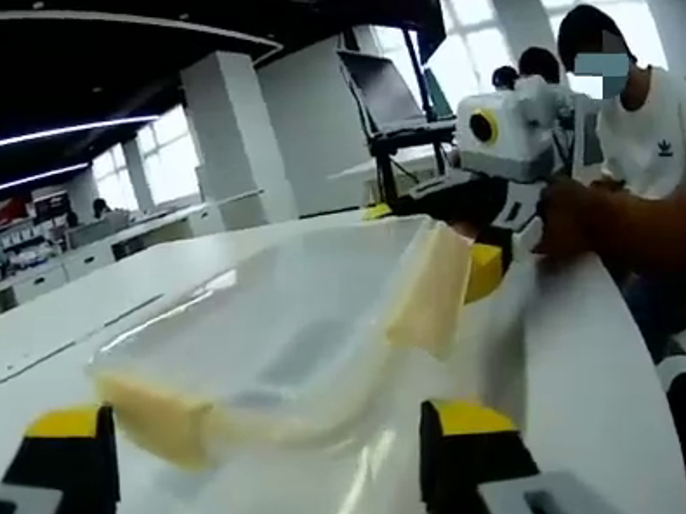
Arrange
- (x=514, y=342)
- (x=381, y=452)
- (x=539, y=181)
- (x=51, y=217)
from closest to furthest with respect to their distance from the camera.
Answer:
(x=381, y=452) < (x=514, y=342) < (x=539, y=181) < (x=51, y=217)

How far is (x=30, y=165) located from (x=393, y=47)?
6.13 metres

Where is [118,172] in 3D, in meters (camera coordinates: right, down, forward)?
(-3.720, -1.419, 5.214)

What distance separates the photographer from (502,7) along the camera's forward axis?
11.675 ft

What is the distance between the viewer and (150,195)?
5471 millimetres

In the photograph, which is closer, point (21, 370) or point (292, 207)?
point (21, 370)

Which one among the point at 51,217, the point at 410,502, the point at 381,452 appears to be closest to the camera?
the point at 410,502

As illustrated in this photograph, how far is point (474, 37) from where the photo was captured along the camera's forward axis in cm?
385.2

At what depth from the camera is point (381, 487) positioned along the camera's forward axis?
0.14 m

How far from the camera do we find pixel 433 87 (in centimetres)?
157.7

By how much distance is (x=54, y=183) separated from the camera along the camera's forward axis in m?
4.81

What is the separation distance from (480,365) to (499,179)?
0.484 feet

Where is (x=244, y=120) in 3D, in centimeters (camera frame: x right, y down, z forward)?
(-116.9, -167.2, 414.6)

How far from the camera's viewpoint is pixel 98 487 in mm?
56

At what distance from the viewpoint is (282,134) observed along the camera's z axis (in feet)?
16.68

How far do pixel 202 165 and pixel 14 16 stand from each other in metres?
3.15

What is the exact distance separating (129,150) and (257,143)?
2693 millimetres

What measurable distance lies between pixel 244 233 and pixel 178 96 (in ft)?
16.74

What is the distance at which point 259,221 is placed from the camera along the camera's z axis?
435.4 cm

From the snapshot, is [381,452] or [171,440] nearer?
[171,440]

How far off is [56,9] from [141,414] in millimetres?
3207

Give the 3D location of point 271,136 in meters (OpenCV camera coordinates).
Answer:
(-0.903, -1.589, 4.578)

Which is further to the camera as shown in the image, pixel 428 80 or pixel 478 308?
pixel 428 80
